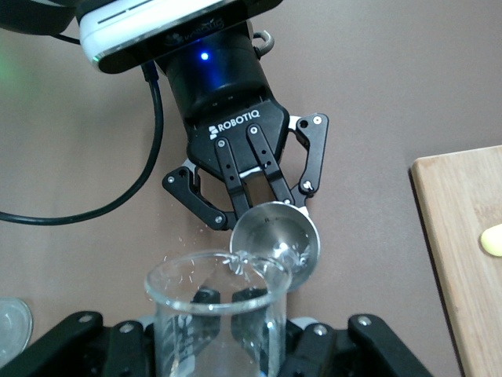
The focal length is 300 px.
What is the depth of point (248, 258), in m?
0.168
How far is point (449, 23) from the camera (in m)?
0.329
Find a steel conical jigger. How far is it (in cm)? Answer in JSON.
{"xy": [274, 229], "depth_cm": 17.4}
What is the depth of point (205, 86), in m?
0.204
